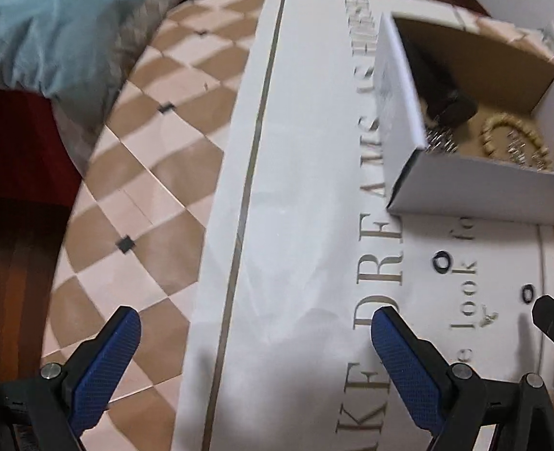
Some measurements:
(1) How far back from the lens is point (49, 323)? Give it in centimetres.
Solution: 17.2
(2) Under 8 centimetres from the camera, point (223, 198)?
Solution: nope
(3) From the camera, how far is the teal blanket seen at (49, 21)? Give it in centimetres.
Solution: 18.7
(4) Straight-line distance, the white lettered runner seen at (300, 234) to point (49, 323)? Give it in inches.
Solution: 8.1
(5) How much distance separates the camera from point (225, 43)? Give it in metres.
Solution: 0.255
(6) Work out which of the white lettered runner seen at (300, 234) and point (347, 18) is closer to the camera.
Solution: white lettered runner seen at (300, 234)
